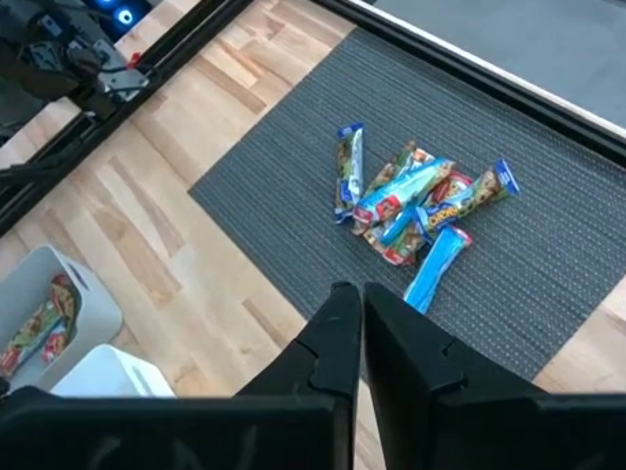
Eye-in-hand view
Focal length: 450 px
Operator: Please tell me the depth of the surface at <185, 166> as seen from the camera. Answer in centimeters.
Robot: roughly 67.2 centimeters
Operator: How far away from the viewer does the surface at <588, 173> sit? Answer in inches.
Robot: roughly 18.7 inches
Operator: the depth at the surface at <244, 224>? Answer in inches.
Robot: roughly 23.5 inches
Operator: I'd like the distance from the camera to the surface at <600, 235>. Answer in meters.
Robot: roughly 0.447 meters
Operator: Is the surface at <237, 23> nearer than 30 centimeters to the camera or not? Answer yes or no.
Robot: no
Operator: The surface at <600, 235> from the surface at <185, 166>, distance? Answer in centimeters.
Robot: roughly 54.5 centimeters
